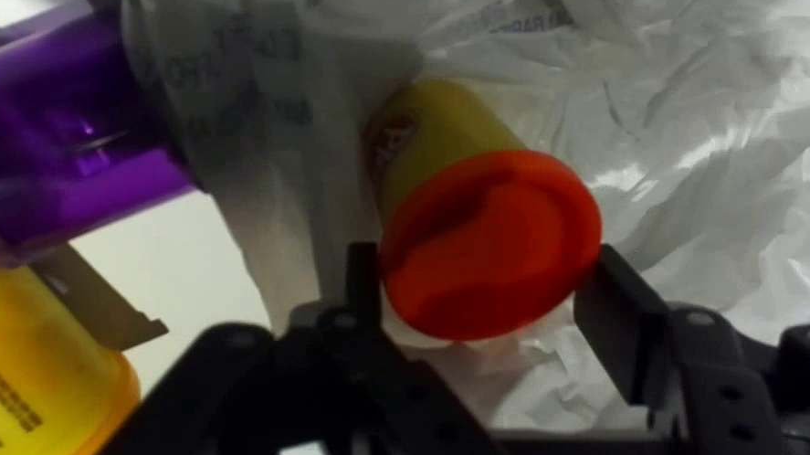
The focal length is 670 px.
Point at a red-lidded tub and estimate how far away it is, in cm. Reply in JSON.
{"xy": [472, 216], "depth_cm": 14.3}
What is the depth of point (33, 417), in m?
0.168
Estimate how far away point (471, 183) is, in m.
0.139
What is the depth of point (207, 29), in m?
0.139
